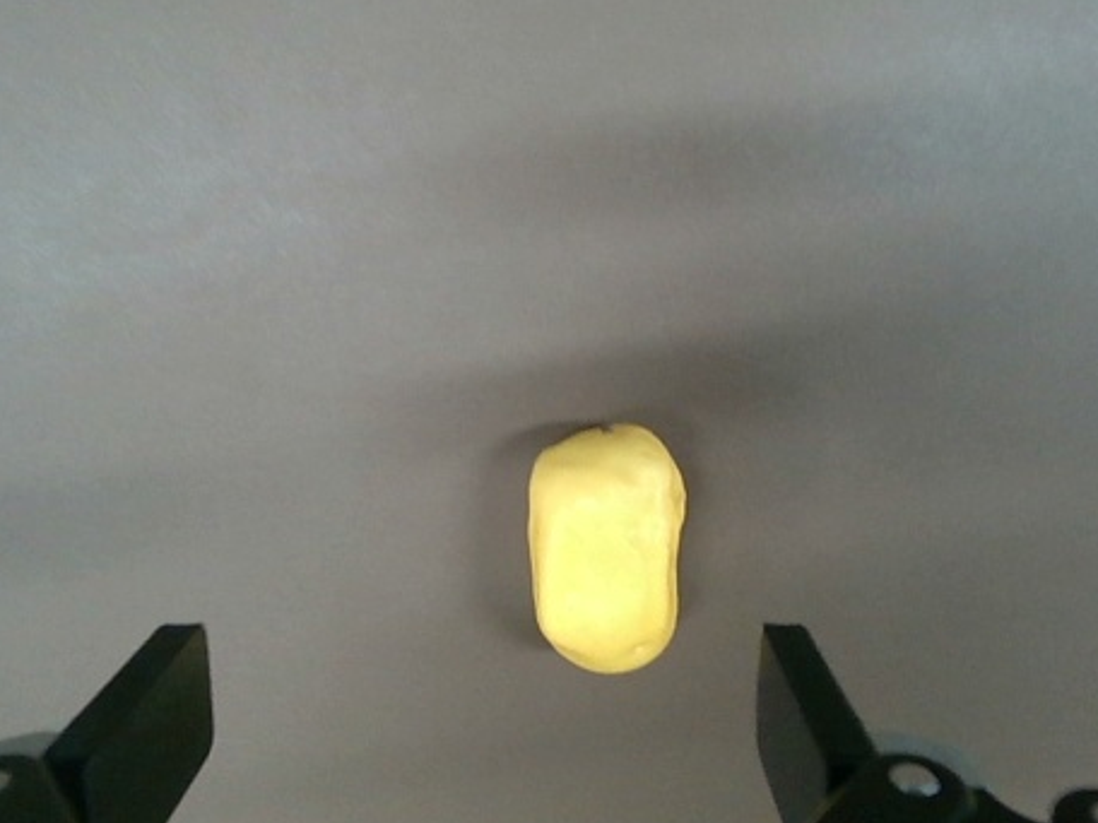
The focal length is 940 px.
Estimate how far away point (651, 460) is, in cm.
31.2
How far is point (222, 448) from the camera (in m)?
0.341
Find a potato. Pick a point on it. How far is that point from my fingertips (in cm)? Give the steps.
Where the fingertips would meet: pixel (485, 685), depth: about 16.4 cm
Potato: pixel (610, 492), depth: about 30.4 cm
Forward = object depth - fingertip depth = 30.4 - 16.4 = 14.0 cm
Right of the fingertips: about 3.2 cm
Down from the fingertips: about -1.0 cm
Distance = sqrt(forward^2 + right^2 + down^2) = sqrt(14.0^2 + 3.2^2 + (-1.0)^2) = 14.4 cm
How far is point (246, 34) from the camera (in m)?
0.320
